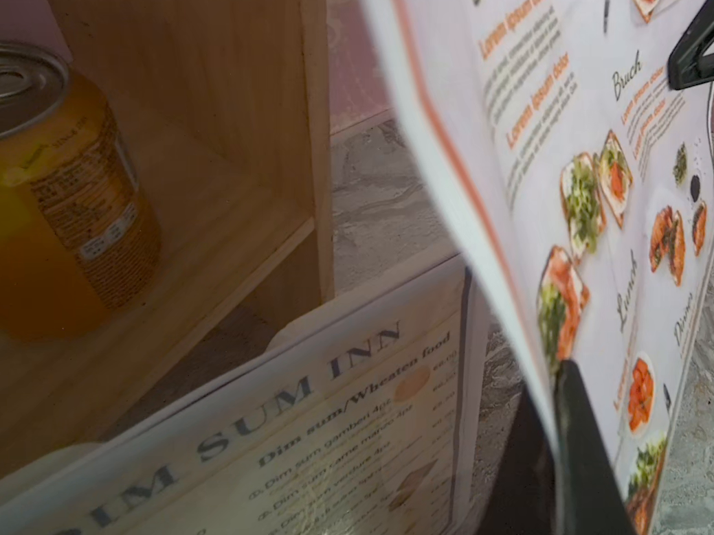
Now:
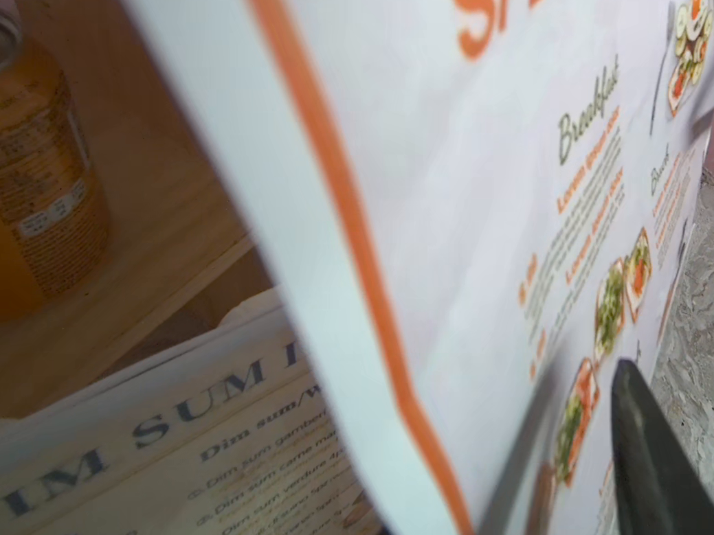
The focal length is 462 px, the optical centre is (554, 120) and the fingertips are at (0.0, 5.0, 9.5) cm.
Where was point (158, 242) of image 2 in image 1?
[204, 251]
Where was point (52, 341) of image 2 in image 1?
[117, 349]
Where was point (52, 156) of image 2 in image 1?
[104, 185]
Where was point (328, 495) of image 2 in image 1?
[375, 484]
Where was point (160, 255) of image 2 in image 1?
[207, 263]
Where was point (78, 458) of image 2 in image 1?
[151, 474]
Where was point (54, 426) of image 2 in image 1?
[128, 450]
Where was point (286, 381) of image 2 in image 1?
[332, 392]
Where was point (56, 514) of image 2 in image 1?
[135, 522]
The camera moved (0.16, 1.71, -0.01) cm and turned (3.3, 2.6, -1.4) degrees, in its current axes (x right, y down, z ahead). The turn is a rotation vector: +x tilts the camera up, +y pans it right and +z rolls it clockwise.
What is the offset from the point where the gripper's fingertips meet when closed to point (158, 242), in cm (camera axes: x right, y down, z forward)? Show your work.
In image 1: (204, 251)
Lens distortion: small
With the camera's turn undone = (204, 251) rotated by (-3.3, -2.6, 1.4) degrees = (159, 276)
Parallax in y = 276 − 242 = 34 px
Pixels from centre = 276 − 120 = 156 px
Depth = (focal length × move down − pixels from centre × move ahead) ÷ parallax = (462 × 1.71 − 156 × (-0.01)) ÷ 34 = (790.02 − (-1.56)) ÷ 34 = 791.58 ÷ 34 = 23.3 cm
Right of the camera ≈ -20.1 cm
Down from the camera ≈ 5.8 cm
From the fingertips = (right, down, depth) − fingertips = (-20.1, 5.8, 23.3) − (0.0, 5.0, 9.5) = (-20.1, 0.8, 13.8) cm
If I closed now, would that point be between the fingertips? no
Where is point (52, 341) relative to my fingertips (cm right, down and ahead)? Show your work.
In image 1: (117, 349)
Lens distortion: small
With the camera's turn undone = (117, 349) rotated by (-3.3, -2.6, 1.4) degrees = (54, 383)
Parallax in y = 383 − 341 = 42 px
Pixels from centre = 383 − 120 = 263 px
Depth = (focal length × move down − pixels from centre × move ahead) ÷ parallax = (462 × 1.71 − 263 × (-0.01)) ÷ 42 = (790.02 − (-2.63)) ÷ 42 = 792.65 ÷ 42 = 18.9 cm
Right of the camera ≈ -20.7 cm
Down from the camera ≈ 8.5 cm
From the fingertips = (right, down, depth) − fingertips = (-20.7, 8.5, 18.9) − (0.0, 5.0, 9.5) = (-20.7, 3.5, 9.4) cm
If I closed now, would that point be between the fingertips? no
